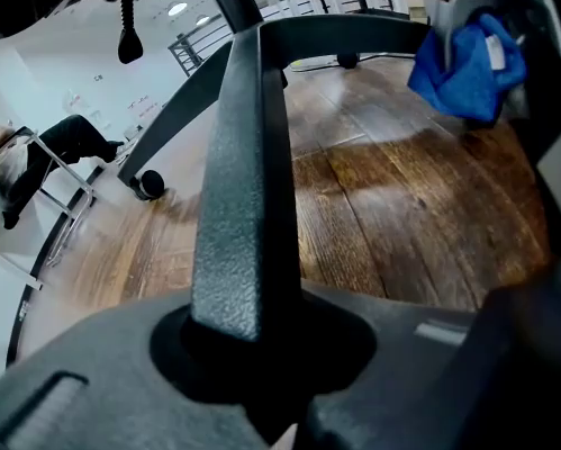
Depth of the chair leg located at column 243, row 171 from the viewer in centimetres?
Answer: 7.0 centimeters.
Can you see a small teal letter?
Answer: No.
